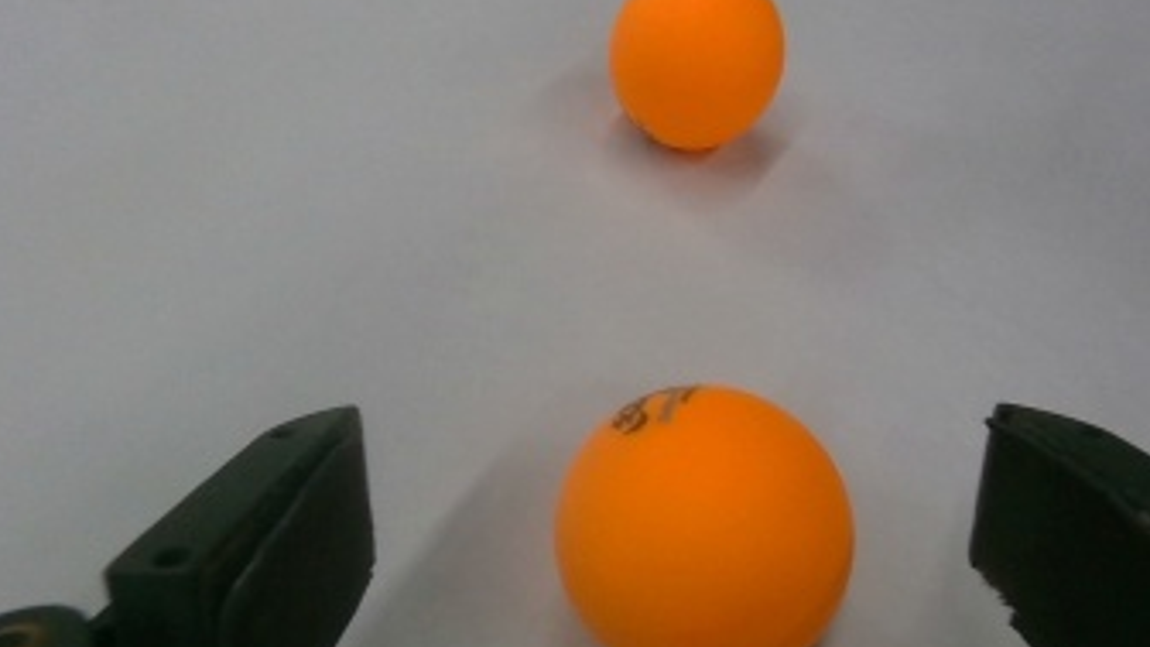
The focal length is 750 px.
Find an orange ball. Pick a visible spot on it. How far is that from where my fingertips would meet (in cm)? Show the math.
Where the fingertips would meet: pixel (659, 446), depth ≈ 11.4 cm
Orange ball: pixel (703, 522), depth ≈ 8.5 cm
Forward = object depth - fingertip depth = 8.5 - 11.4 = -2.9 cm
Right of the fingertips ≈ 0.3 cm
Down from the fingertips ≈ 0.7 cm
Total distance = √(forward² + right² + down²) = √((-2.9)² + 0.3² + 0.7²) = 3.0 cm
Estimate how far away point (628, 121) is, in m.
0.189
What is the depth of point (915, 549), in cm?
12.6
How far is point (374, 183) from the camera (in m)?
0.168
